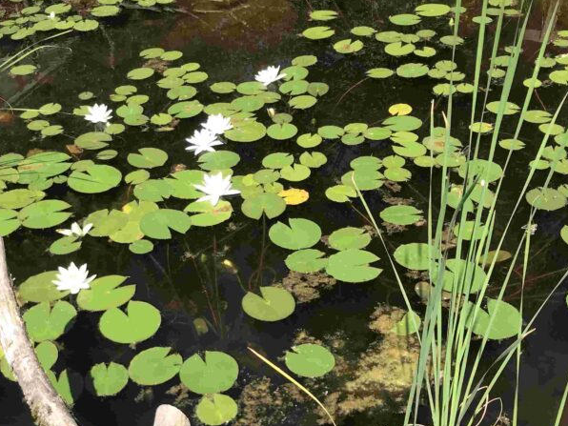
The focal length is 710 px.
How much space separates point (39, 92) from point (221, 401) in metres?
2.14

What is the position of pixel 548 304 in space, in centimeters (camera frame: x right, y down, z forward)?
(80, 28, 221)

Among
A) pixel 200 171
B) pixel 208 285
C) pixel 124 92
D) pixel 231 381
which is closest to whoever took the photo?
pixel 231 381

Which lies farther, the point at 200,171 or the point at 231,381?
the point at 200,171

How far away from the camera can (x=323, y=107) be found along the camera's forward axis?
3223 mm

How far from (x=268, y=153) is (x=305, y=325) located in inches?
36.9

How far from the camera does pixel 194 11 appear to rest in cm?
426

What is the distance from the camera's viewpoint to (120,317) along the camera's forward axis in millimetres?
2066

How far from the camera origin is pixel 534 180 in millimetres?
2711

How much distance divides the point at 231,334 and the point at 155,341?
225 millimetres

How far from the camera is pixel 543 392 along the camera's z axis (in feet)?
6.39

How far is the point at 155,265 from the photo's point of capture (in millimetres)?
2376

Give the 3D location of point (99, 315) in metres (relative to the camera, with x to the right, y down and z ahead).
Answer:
(-0.57, 0.32, 2.18)

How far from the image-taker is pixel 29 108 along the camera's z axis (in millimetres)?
3281

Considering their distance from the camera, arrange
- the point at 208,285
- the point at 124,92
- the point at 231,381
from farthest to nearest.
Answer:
1. the point at 124,92
2. the point at 208,285
3. the point at 231,381

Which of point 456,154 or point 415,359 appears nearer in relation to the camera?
point 415,359

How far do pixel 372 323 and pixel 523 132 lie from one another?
1.30 metres

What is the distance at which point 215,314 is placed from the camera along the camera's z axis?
219cm

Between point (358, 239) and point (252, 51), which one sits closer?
point (358, 239)

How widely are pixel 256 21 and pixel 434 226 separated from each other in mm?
2043

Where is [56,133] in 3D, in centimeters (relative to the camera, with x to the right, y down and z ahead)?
(-98, -34, 305)

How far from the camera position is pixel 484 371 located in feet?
6.57

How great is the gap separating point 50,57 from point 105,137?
1039 mm
